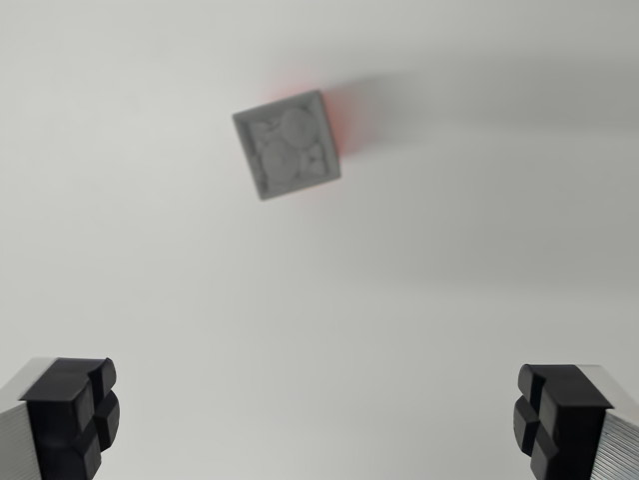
teleop here, will the grey cube at pixel <288, 143> fit between the pads at 9 centimeters open?
1. Yes
2. No
1
How far would I have to move to get from the white table at pixel <319, 300> to the grey cube at pixel <288, 143> in a straight line?
1. 18.1 centimeters
2. 9.2 centimeters
1
